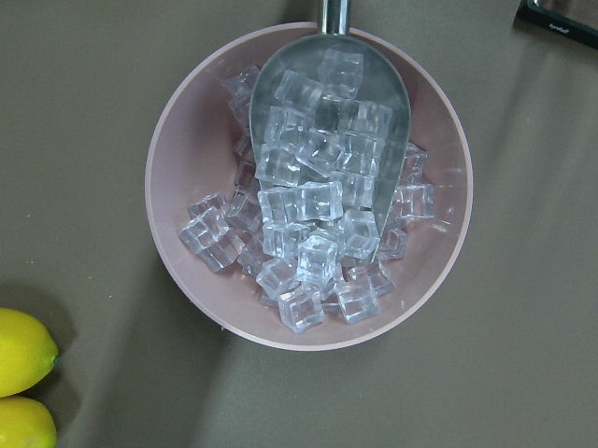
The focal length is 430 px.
depth of the surface at (368,149)
Answer: The camera is 270 mm from the surface at (368,149).
Roughly how much farther back than the surface at (440,231) is the surface at (44,151)?
Answer: 75 mm, approximately.
Please determine whether the surface at (410,203) is closer to the camera than the surface at (213,424). Reply YES or NO.
Answer: YES
